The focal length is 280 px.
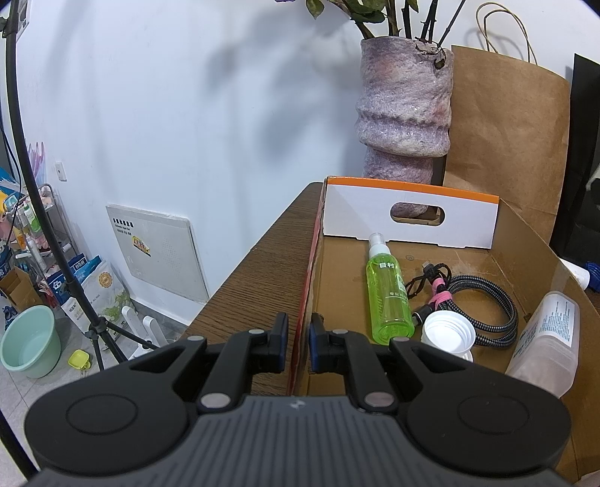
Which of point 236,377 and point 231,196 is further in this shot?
point 231,196

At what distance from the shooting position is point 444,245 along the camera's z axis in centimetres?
30.9

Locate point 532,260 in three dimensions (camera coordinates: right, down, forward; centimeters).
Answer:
(23.9, 1.0, 21.5)

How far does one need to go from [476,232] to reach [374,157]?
16.7 cm

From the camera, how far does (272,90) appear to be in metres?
0.45

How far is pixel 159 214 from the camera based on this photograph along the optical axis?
73.1 cm

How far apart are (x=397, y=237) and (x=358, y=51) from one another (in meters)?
0.31

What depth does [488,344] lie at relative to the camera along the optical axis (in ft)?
0.60

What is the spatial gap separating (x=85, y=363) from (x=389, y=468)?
4.466ft

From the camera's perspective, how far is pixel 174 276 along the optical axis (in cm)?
86.5

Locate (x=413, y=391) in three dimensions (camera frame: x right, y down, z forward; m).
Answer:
(0.031, 0.038, 0.065)

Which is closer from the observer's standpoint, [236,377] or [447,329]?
[236,377]

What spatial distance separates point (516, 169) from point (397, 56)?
230mm

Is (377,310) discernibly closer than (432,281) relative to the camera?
Yes

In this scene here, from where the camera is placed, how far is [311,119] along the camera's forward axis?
1.491 feet

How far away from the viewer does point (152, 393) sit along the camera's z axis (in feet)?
0.18

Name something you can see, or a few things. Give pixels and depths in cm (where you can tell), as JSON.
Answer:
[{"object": "green spray bottle", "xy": [388, 296], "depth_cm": 20.7}, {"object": "clear plastic bottle", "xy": [548, 337]}, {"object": "coiled braided cable", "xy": [484, 304]}, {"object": "white cap", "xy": [448, 333], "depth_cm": 16.5}, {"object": "wooden table", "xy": [259, 269], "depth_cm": 28.3}]

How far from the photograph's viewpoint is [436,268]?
0.24m
